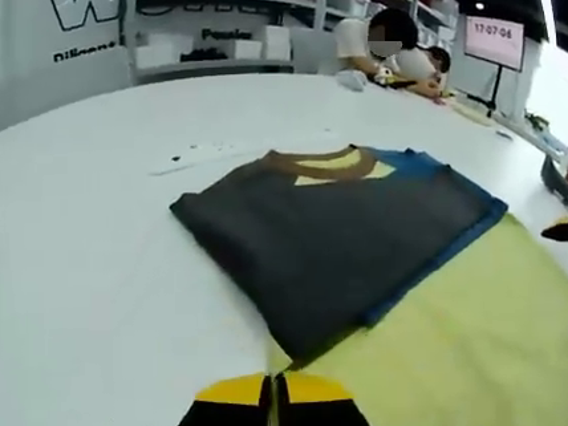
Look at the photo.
which is nearer, pixel (315, 94) or pixel (124, 179)
Tell me briefly.
Answer:
Pixel (124, 179), I think.
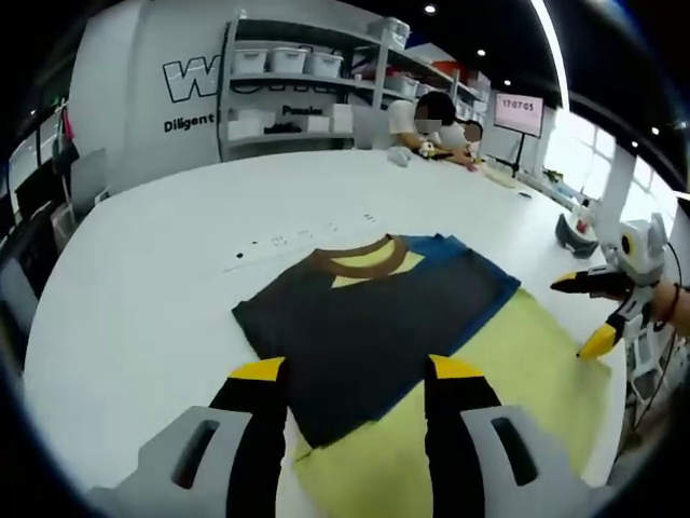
which is nearer, pixel (396, 73) or pixel (519, 260)
Tell me briefly.
Answer:
Pixel (519, 260), I think.
